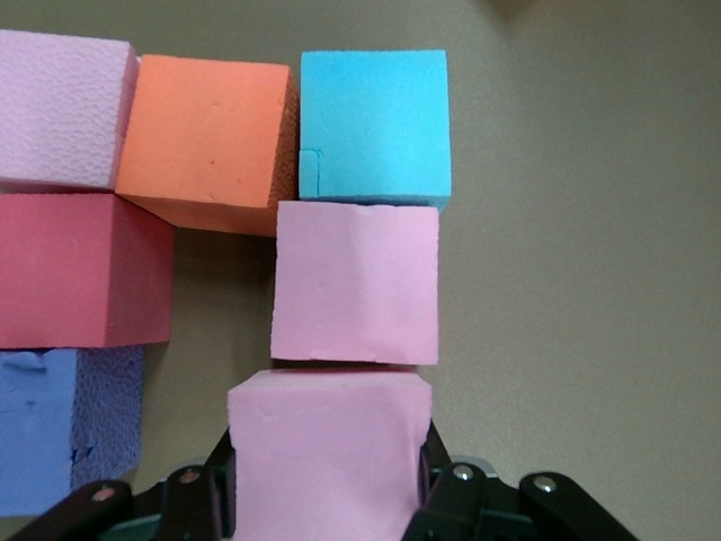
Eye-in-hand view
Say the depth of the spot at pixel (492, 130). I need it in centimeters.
Around 23.2 cm.

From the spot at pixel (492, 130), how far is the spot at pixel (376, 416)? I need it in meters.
Around 0.171 m.

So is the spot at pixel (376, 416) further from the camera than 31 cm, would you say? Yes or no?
No.

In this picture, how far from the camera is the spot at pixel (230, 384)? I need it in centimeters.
Around 21.5 cm.

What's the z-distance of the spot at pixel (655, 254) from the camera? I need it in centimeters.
Around 22.3 cm.

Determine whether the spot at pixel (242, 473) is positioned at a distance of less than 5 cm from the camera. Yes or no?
No.

